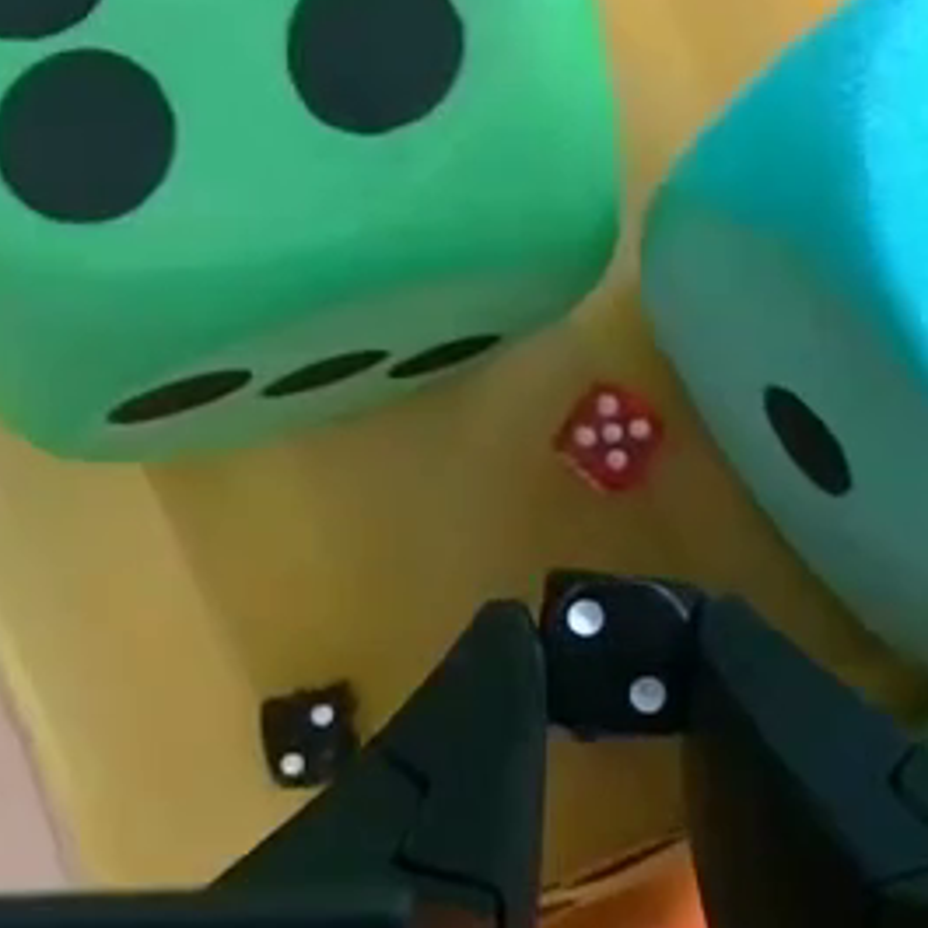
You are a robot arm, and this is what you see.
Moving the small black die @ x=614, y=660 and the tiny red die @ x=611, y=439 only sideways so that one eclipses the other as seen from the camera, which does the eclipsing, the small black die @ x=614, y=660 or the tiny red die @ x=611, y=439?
the small black die
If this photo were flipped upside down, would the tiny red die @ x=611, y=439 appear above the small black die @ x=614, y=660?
no
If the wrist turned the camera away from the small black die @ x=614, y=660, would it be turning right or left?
left
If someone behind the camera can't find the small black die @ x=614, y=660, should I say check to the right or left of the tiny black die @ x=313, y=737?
right
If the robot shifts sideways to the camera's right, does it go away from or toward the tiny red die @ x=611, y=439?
toward
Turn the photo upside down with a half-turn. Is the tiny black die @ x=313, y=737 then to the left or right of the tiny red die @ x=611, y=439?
right
